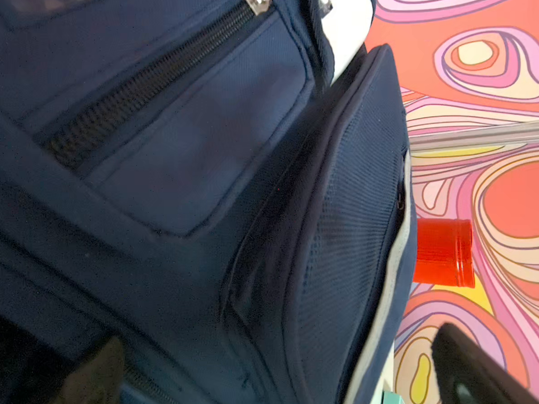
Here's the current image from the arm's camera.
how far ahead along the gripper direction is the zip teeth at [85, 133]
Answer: Roughly 0.012m.
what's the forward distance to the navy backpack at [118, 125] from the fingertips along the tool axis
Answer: 0.018m from the fingertips.
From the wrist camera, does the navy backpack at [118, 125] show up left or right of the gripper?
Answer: My answer: left.
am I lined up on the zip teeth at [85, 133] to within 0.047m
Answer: no
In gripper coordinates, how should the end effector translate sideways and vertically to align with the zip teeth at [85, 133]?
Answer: You'd move 0.046m left and 0.062m up.
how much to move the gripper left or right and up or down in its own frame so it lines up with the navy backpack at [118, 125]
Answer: You'd move 0.041m left and 0.062m up.
